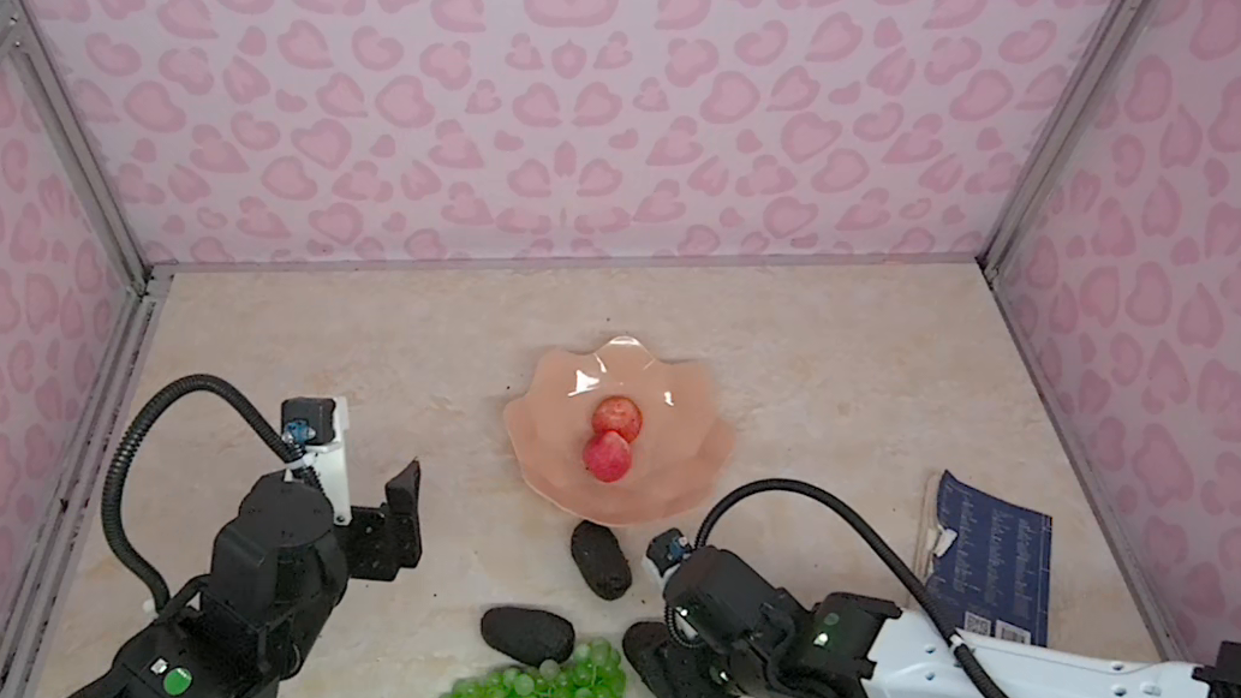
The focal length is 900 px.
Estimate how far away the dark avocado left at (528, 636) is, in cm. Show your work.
Physical span ≈ 9.4 cm
Edge pixels: (481, 624), (574, 648)
Span in the image = √((574 − 481)² + (648 − 624)²) = 96 px
Depth = focal length × physical span / span in the image = 900 × 9.4 / 96 = 88.1 cm
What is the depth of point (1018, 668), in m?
0.521
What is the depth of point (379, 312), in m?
1.189
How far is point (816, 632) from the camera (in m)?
0.621
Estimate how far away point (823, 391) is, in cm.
109.6
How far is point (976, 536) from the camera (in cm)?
95.2
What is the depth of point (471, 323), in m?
1.181
